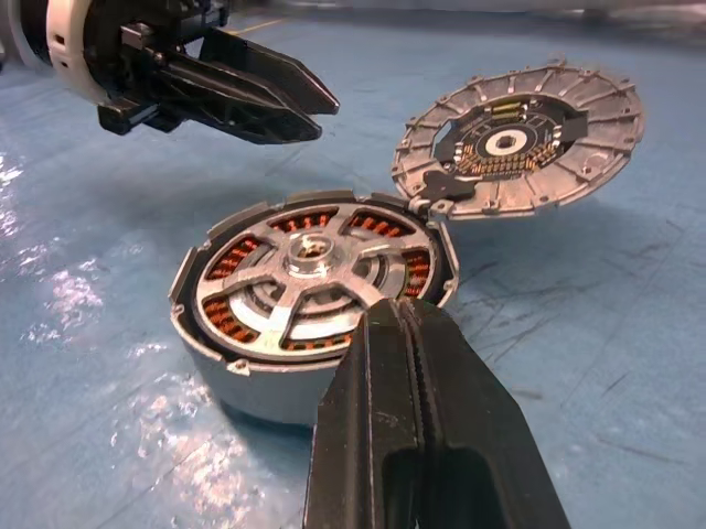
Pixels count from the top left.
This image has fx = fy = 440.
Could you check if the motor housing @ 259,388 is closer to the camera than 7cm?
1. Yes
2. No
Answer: 2.
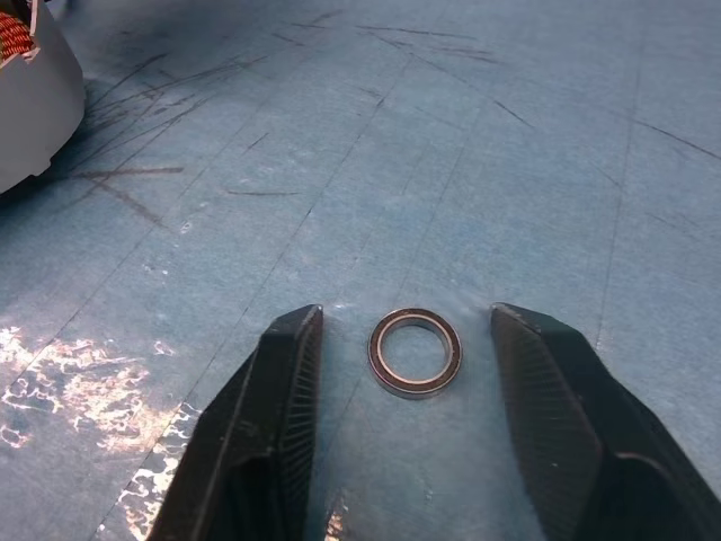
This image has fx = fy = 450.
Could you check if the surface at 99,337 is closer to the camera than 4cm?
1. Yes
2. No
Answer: 2.
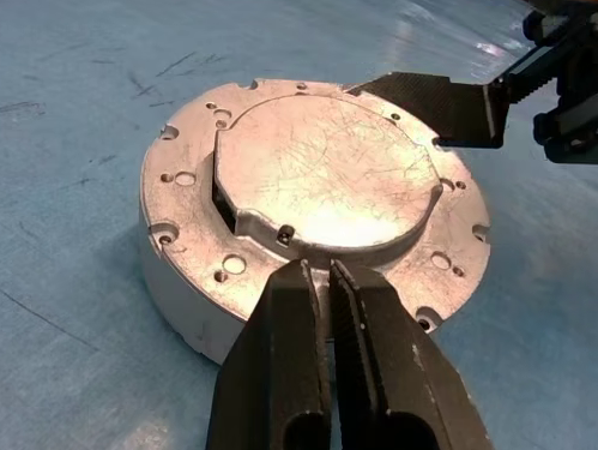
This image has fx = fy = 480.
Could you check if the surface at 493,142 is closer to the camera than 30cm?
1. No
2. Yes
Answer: 2.
